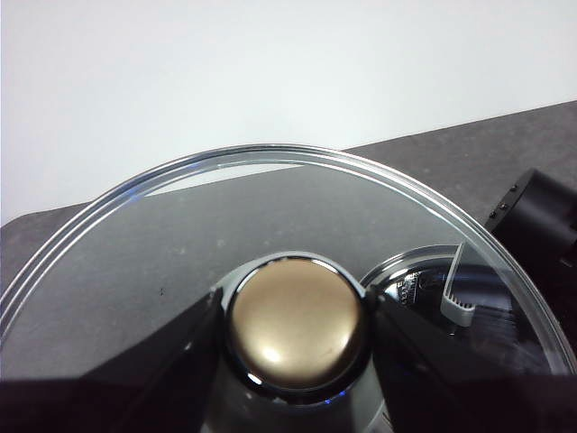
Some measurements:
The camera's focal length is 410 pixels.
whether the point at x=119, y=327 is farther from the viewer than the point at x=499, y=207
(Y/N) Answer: Y
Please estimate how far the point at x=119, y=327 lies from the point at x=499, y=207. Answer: 52 centimetres
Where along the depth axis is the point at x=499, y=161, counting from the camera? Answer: 78 centimetres
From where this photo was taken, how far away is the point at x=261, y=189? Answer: 81 centimetres
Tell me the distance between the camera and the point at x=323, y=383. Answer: 10 centimetres
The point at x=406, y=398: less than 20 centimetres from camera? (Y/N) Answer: Y
